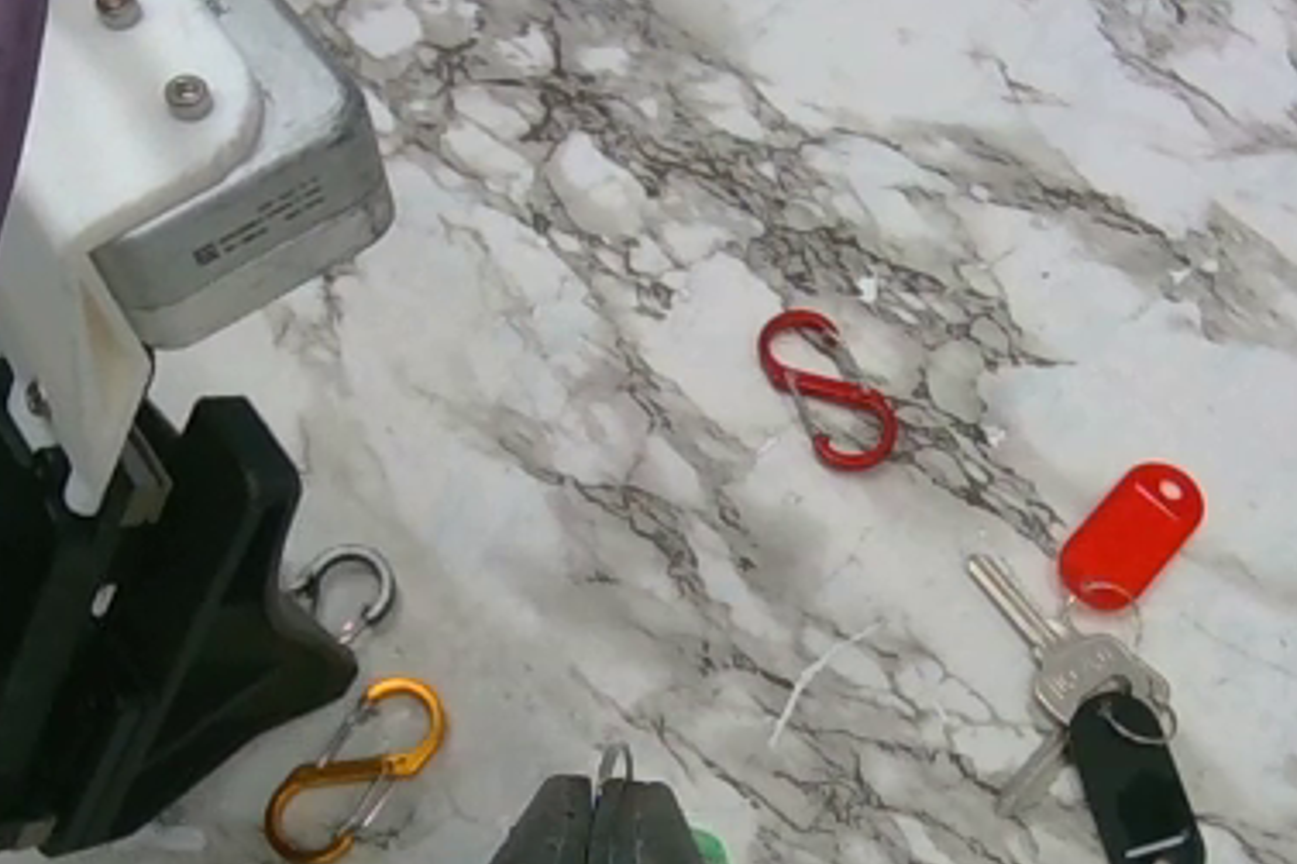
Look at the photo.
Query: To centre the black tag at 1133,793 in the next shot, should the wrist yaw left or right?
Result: right
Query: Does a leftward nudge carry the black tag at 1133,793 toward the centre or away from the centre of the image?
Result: toward the centre
